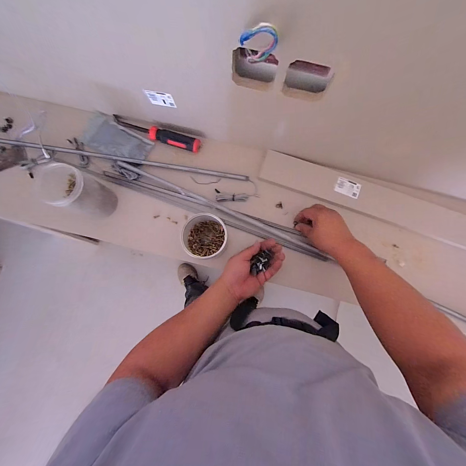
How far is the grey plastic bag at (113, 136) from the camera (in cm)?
59.6
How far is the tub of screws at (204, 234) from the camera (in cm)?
51.2
